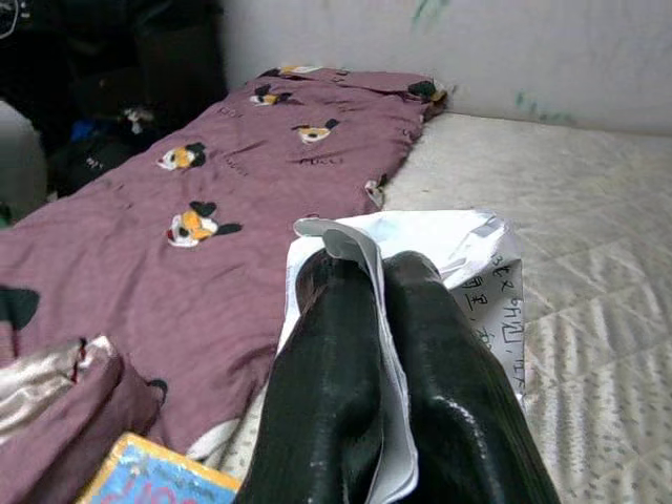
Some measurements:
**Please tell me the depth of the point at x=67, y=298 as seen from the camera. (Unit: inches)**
24.8 inches

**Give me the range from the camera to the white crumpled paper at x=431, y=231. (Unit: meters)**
0.110 meters

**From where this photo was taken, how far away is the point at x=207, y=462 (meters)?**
0.435 meters

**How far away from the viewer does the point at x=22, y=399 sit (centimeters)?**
42.9 centimeters

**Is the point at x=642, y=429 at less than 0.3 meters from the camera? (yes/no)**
no

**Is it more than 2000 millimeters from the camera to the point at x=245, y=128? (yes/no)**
no

